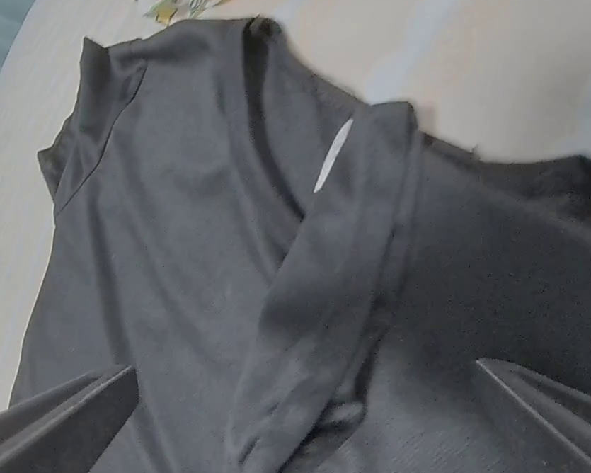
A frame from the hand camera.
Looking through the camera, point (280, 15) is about 0.177 metres away.
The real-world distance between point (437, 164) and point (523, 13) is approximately 0.069 metres.
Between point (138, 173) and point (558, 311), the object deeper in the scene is point (138, 173).
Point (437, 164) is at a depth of 0.117 metres.
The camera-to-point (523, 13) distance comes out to 0.106 metres.
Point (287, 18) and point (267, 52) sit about 0.026 metres from each other.
